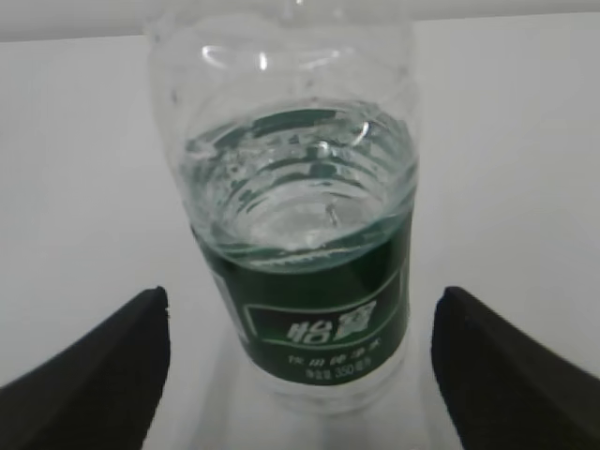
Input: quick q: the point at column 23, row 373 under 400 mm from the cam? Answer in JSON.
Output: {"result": true}
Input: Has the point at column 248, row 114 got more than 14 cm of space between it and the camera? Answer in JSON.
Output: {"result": true}
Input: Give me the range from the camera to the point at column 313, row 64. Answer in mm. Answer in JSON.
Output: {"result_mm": 365}
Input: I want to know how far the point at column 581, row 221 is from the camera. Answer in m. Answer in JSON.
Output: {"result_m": 0.22}
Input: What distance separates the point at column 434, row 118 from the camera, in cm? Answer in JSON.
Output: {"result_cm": 29}
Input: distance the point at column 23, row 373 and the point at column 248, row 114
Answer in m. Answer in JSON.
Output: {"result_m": 0.20}
